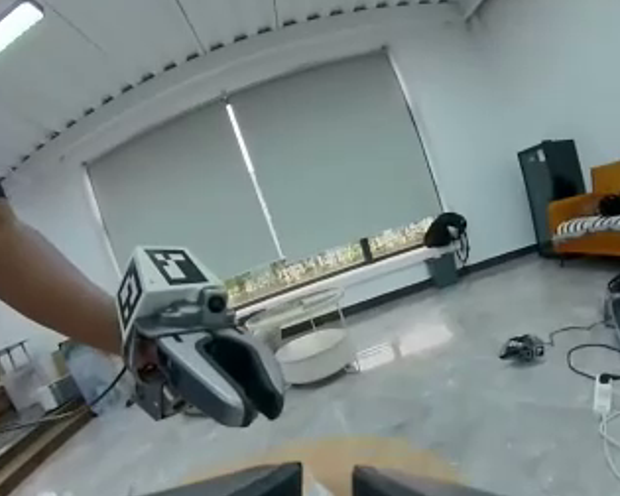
**What's the camera depth reading for the spot at column 447, row 182? Answer in cm. Just the number.**
294

**What's the camera depth reading for the spot at column 311, row 69? Answer in cm. Just the number.**
306

**What's the camera depth reading for the spot at column 319, row 262? Answer in cm. Just the number.**
310

**What's the camera depth reading for the spot at column 540, row 180? Answer in cm. Just the number.**
232

**What's the camera depth reading for the spot at column 264, row 369? Answer in cm. Just the number.**
26

**What's the camera depth reading for the spot at column 150, row 197? Answer in cm. Just the number.**
305

**Next, the distance between the spot at column 540, row 180 and the spot at column 319, row 262. Answer in cm. Just the number.**
225

